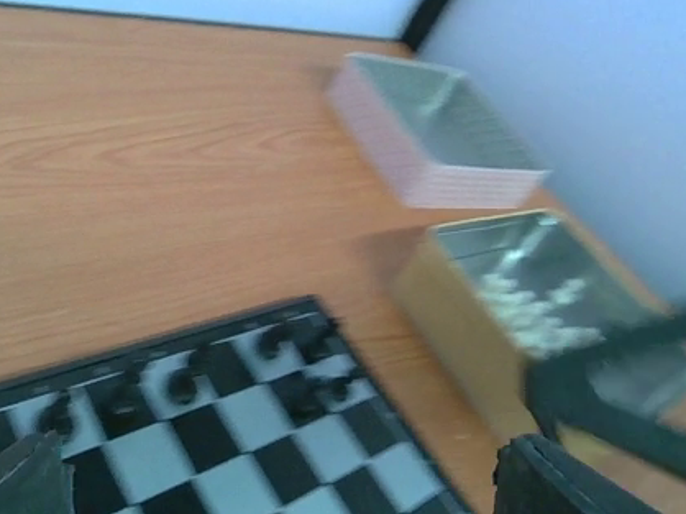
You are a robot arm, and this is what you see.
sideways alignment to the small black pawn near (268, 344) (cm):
left by 0.8
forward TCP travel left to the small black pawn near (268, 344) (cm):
23.8
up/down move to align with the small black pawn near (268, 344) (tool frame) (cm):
down by 13.4
